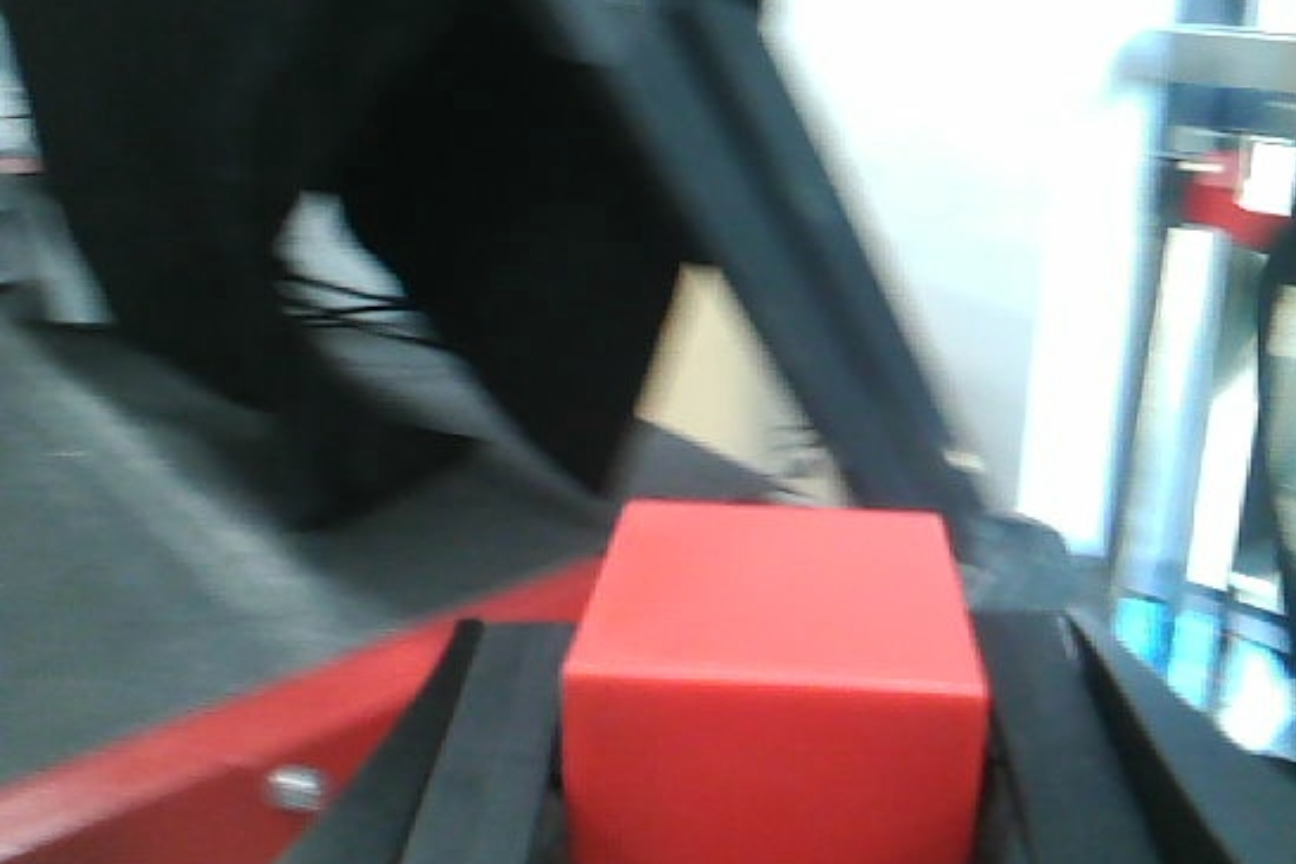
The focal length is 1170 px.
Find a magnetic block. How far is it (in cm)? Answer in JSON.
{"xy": [774, 696], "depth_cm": 8.7}
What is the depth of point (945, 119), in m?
1.25
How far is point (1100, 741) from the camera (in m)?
0.09
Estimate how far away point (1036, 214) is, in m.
1.19
